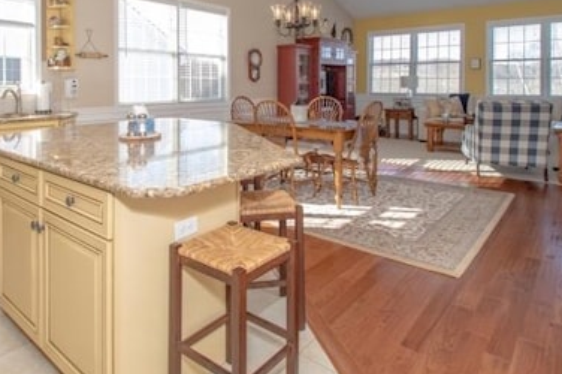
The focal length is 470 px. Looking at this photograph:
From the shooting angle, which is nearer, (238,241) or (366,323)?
(238,241)

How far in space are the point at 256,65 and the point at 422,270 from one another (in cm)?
510

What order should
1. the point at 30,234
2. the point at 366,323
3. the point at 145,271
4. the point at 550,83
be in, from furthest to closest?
the point at 550,83, the point at 366,323, the point at 30,234, the point at 145,271

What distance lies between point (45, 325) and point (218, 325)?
720 millimetres

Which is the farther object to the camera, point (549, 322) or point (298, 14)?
point (298, 14)

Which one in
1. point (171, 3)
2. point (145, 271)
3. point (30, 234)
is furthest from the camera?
point (171, 3)

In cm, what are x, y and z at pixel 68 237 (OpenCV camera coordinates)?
(-79, 18, 167)

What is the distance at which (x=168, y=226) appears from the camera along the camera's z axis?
1.69 metres

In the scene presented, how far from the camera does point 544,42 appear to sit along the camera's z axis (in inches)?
349

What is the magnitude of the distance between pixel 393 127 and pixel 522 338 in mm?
8283

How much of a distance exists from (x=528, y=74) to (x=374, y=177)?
576cm

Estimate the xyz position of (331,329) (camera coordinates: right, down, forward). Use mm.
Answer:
(240, 710, 2411)

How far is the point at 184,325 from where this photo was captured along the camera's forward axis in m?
1.82

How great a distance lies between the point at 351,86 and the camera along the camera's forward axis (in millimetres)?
9572

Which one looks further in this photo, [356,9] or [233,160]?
[356,9]

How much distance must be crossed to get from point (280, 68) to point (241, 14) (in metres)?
1.24

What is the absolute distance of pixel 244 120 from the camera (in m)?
5.50

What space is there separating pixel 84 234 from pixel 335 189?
3666mm

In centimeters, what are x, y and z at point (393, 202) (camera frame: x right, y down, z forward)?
(110, 15, 479)

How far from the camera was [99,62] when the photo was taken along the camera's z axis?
5067 millimetres

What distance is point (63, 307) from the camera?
1.76m

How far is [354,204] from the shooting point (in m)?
4.70

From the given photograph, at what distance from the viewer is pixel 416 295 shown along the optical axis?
9.23 feet
